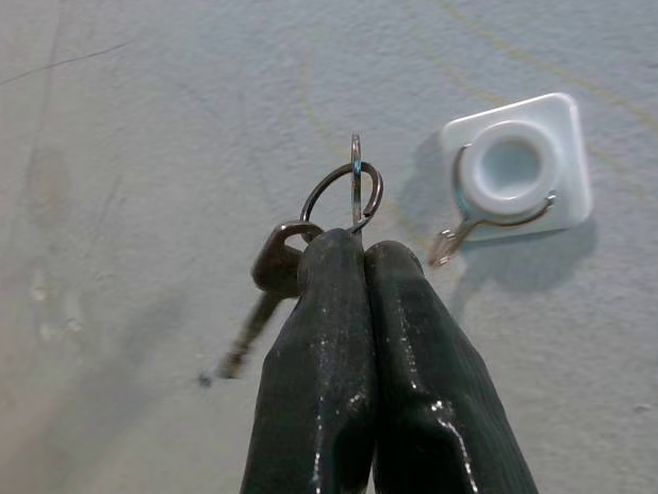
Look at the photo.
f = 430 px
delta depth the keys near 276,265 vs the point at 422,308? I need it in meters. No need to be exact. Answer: 0.07
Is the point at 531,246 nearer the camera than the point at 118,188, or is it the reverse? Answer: point at 531,246
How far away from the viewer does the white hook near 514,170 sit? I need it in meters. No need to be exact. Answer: 0.13
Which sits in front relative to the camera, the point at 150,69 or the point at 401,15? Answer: point at 401,15
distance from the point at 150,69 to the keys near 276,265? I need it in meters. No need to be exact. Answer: 0.14
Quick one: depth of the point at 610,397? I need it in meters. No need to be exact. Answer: 0.12
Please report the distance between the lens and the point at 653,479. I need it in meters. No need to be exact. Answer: 0.12
